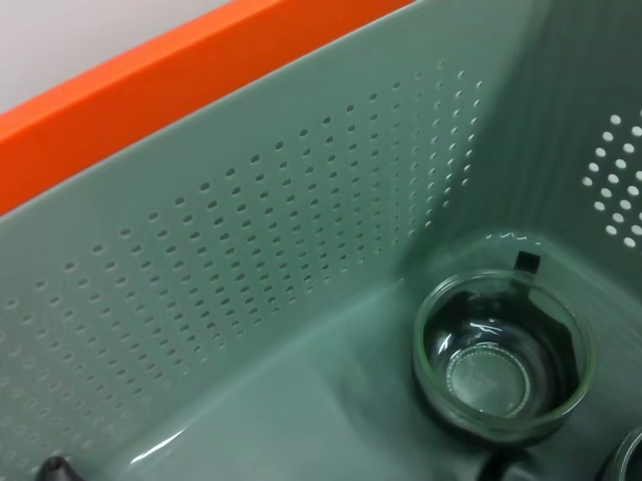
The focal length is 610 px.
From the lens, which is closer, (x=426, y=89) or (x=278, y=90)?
(x=278, y=90)

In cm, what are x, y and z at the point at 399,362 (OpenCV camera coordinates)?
(4.3, 6.0, 30.9)

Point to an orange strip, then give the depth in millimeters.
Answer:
(150, 90), 170 millimeters

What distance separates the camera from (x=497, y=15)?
0.754ft

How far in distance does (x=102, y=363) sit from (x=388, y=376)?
13.9 centimetres

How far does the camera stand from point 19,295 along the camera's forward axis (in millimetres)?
190

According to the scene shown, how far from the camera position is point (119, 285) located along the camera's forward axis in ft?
0.701

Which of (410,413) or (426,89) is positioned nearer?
(426,89)

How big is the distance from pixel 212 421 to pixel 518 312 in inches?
6.17

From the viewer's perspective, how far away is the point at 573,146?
283mm

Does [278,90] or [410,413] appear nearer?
[278,90]

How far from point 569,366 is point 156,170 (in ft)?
0.651

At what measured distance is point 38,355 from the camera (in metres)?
0.212

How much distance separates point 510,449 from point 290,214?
0.144 metres

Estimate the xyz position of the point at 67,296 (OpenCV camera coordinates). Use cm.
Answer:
(-8.1, 1.7, 20.2)

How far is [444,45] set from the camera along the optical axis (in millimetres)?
228

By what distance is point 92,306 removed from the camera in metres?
0.212

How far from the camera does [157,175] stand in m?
0.191
